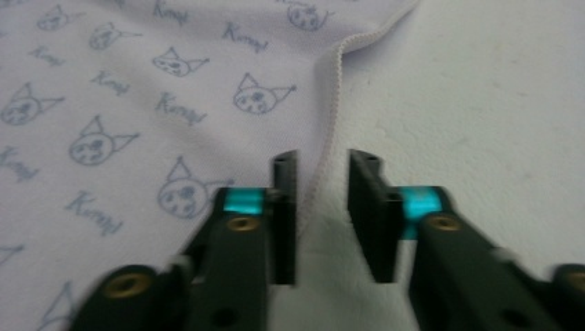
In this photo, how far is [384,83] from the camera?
0.151m

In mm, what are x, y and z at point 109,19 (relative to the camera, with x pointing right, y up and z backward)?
(-120, 95, -195)

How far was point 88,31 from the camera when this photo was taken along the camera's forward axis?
0.629 ft

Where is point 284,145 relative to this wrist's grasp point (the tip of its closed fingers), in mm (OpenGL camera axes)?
(-12, 15, -22)

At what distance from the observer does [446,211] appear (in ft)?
0.234

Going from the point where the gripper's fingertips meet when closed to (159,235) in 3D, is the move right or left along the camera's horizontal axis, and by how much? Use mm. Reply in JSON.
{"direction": "left", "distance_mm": 60}

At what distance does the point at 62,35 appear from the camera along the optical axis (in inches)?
7.56

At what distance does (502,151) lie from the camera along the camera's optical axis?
12.6cm

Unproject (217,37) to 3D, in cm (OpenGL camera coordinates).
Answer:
(-4.4, 7.5, -17.6)

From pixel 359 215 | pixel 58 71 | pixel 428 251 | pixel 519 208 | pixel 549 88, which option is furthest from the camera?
pixel 58 71

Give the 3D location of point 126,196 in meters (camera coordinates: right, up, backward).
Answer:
(-0.069, -0.013, -0.125)

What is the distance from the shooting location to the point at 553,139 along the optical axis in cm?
12.7

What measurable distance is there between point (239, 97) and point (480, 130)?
0.373 feet

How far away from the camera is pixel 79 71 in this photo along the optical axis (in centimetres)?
17.2

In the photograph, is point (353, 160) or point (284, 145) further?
point (284, 145)

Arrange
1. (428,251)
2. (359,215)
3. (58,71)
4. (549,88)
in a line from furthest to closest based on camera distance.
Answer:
(58,71) > (549,88) > (359,215) > (428,251)

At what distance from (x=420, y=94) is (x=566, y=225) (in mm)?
77

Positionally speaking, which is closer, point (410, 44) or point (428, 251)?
point (428, 251)

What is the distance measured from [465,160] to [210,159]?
0.109 metres

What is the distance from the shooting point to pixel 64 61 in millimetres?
177

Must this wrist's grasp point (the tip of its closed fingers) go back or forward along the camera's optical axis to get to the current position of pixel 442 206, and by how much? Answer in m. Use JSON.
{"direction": "back", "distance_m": 0.040}

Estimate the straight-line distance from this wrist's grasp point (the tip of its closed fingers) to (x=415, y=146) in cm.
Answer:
5.0

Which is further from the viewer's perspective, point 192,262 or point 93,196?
point 93,196

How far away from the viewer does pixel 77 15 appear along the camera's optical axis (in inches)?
8.01

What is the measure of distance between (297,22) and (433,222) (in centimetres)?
14.6

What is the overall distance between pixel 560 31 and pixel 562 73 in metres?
0.036

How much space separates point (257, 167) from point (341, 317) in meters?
0.065
